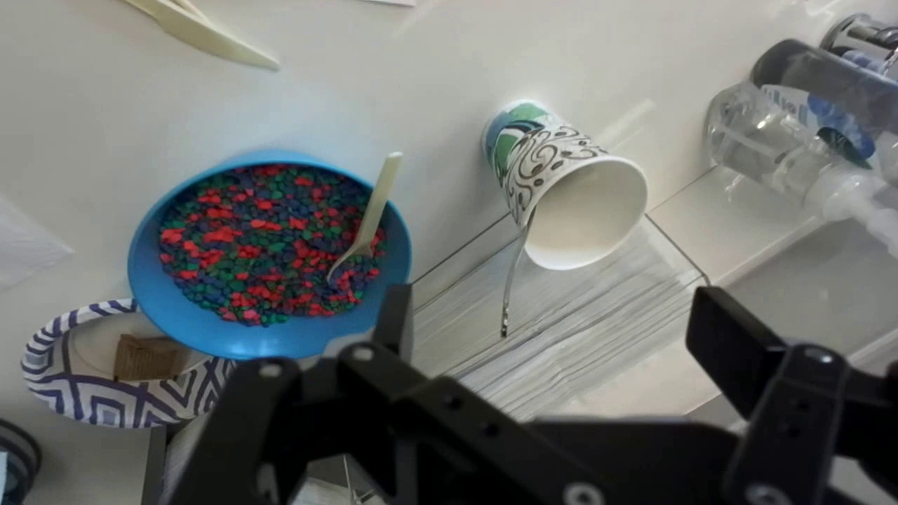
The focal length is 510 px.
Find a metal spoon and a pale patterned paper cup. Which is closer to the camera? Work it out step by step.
Metal spoon: at (506, 308), depth ≈ 42.9 cm
Pale patterned paper cup: at (547, 165), depth ≈ 31.1 cm
Depths: 31.1 < 42.9
Closer to the camera: pale patterned paper cup
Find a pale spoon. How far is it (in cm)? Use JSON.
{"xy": [378, 200], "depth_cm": 31.6}
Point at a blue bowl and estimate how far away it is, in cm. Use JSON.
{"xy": [259, 343], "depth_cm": 38.8}
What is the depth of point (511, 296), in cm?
44.1
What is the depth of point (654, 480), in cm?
8.1
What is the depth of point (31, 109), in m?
0.292
